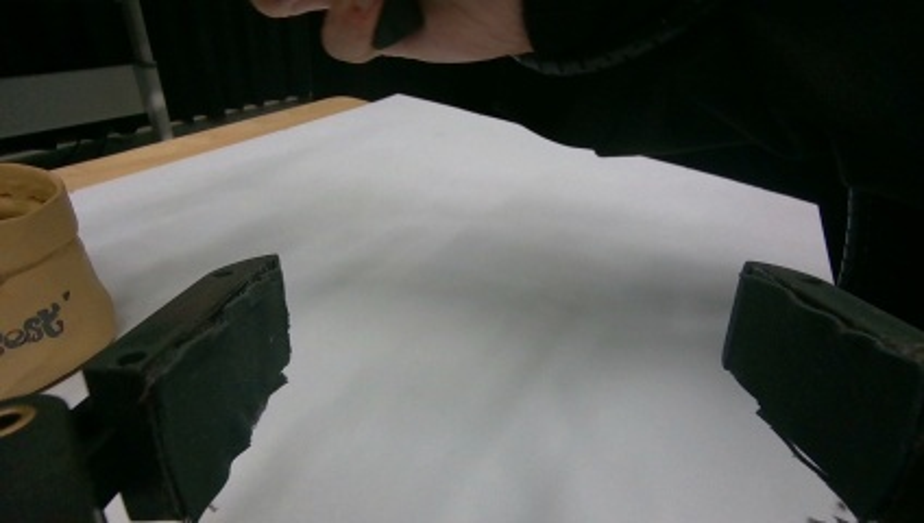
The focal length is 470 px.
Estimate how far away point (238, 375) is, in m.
0.07
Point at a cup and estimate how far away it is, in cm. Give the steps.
Pixel: (38, 284)
Opposite edges: (57, 177), (57, 380)
Apparent span = 380 − 177 = 203 px
Real span ≈ 8.6 cm
Distance = focal length × real span ÷ apparent span = 470 × 8.6 ÷ 203 = 19.9 cm
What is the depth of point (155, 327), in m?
0.07
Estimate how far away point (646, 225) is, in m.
0.39
